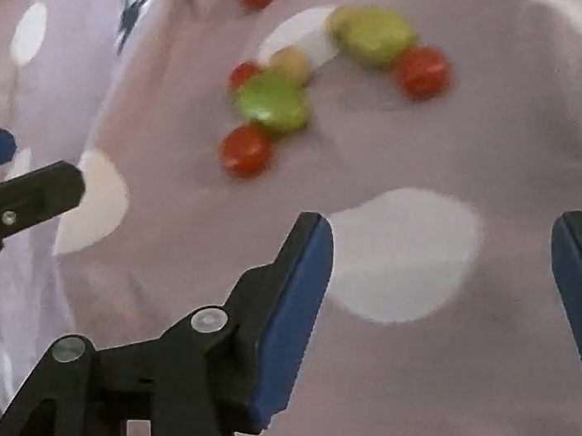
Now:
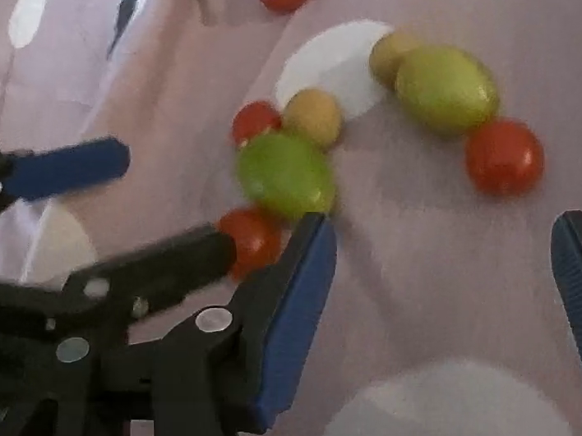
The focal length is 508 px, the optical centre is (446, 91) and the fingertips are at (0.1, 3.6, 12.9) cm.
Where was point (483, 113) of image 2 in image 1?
[407, 45]
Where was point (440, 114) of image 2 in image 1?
[378, 50]
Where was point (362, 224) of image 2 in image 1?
[328, 130]
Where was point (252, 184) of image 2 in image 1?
[248, 111]
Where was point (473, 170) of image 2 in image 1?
[403, 83]
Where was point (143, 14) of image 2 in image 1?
[147, 15]
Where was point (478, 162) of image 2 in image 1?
[406, 76]
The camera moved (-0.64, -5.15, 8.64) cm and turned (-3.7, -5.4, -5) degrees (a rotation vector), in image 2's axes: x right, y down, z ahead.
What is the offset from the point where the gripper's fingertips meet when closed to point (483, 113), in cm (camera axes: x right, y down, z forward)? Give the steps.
Same point in image 1: (407, 45)
Lens distortion: small
Without the rotation = (407, 45) rotated by (3.7, 5.4, 5) degrees = (460, 11)
Parallax in y = 11 − 113 = -102 px
Pixels from centre = 11 − 91 = -80 px
Depth = (focal length × move down − pixels from centre × move ahead) ÷ parallax = (508 × (-5.15) − (-80) × 8.64) ÷ (-102) = (-2616.2 − (-691.2)) ÷ (-102) = -1925 ÷ (-102) = 18.9 cm
Right of the camera = (x − centre x) × depth ÷ focal length = (483 − 446) × 18.9 ÷ 508 = 1.4 cm
Down from the camera = (y − centre y) × depth ÷ focal length = (113 − 91) × 18.9 ÷ 508 = 0.8 cm
Offset = (right, down, depth) − fingertips = (1.4, 0.8, 18.9) − (0.1, 3.6, 12.9) = (1.3, -2.8, 6.0) cm
Between the fingers? no
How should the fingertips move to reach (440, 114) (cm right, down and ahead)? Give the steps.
Same point in image 1: (378, 50)
Lens distortion: small
Without the rotation = (378, 50) rotated by (3.7, 5.4, 5) degrees = (431, 14)
Parallax in y = 14 − 114 = -100 px
Pixels from centre = 14 − 91 = -77 px
Depth = (focal length × move down − pixels from centre × move ahead) ÷ parallax = (508 × (-5.15) − (-77) × 8.64) ÷ (-100) = (-2616.2 − (-665.28)) ÷ (-100) = -1950.92 ÷ (-100) = 19.5 cm
Right of the camera = (x − centre x) × depth ÷ focal length = (440 − 446) × 19.5 ÷ 508 = -0.2 cm
Down from the camera = (y − centre y) × depth ÷ focal length = (114 − 91) × 19.5 ÷ 508 = 0.9 cm
Offset = (right, down, depth) − fingertips = (-0.2, 0.9, 19.5) − (0.1, 3.6, 12.9) = (-0.3, -2.7, 6.6) cm
Between the fingers? no
